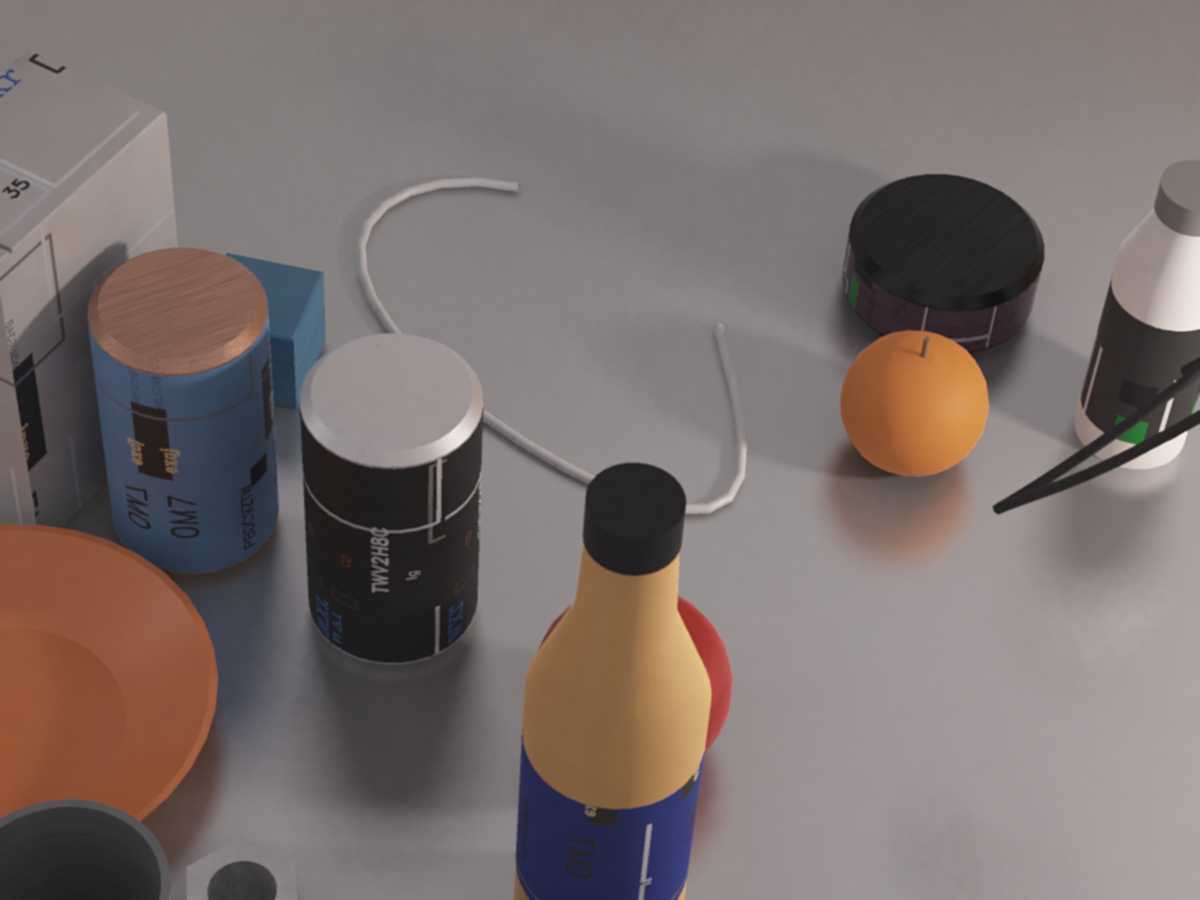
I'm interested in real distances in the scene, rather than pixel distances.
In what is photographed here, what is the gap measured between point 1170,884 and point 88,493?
44.8 cm

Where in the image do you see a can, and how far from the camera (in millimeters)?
(186, 408), 995 millimeters

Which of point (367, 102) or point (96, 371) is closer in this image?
point (96, 371)

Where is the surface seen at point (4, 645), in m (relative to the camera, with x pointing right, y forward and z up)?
(-0.228, 1.038, -0.075)

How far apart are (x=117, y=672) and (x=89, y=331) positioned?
0.434ft

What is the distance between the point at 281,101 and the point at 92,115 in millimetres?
254

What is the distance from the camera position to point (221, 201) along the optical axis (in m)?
1.22

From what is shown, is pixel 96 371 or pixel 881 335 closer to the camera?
pixel 96 371

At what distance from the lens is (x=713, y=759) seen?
1024 mm

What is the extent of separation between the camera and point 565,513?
1.10 m

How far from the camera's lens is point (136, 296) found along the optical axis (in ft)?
3.28

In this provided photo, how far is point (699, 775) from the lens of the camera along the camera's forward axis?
0.89 m

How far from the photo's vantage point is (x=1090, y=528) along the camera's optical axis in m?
1.11

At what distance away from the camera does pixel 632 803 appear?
86.6 cm

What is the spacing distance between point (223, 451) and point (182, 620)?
0.07 m

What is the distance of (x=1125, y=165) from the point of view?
1263 mm

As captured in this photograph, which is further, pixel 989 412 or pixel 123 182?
pixel 989 412

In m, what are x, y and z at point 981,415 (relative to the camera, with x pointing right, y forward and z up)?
(0.155, 1.100, 0.014)
